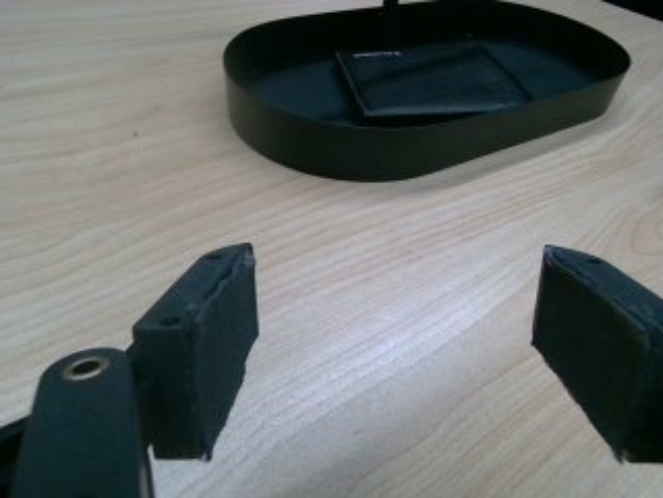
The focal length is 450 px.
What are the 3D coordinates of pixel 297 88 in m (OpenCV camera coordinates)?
(-0.022, -0.105, 0.293)

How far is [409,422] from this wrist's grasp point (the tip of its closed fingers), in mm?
55

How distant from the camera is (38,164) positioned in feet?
0.719

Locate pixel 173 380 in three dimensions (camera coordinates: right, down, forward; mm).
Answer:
(-24, 20, 69)

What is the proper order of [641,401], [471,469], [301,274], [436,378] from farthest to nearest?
[301,274], [436,378], [471,469], [641,401]

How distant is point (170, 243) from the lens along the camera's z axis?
0.188 metres

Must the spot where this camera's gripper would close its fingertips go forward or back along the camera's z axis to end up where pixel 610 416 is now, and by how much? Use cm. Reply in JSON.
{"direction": "back", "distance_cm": 3.9}

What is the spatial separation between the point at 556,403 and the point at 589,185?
0.147m

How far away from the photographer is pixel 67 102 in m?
0.262

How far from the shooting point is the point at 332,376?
149 mm

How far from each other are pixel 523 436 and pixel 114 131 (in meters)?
0.240

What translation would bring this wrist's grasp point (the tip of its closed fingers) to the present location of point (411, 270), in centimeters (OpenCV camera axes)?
(1.7, 0.3, 7.4)

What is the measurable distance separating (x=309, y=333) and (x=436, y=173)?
0.408 feet

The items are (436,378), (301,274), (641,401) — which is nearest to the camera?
(641,401)

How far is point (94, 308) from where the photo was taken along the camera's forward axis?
0.162 meters

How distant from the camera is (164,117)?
260 mm

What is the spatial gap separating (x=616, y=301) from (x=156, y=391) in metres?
0.075

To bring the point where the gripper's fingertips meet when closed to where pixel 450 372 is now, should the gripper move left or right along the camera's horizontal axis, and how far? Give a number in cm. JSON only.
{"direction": "right", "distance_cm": 2.5}

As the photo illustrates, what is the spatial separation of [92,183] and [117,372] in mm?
175

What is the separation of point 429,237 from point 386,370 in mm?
73

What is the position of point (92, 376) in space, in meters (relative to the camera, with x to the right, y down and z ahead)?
(-0.033, 0.018, 0.064)

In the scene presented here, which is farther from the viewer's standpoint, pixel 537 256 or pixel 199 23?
pixel 199 23

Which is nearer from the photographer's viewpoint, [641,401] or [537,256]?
[641,401]

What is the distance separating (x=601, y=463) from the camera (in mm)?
132

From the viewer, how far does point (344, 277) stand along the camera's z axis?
0.181 metres

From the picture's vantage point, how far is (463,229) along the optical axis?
0.682ft
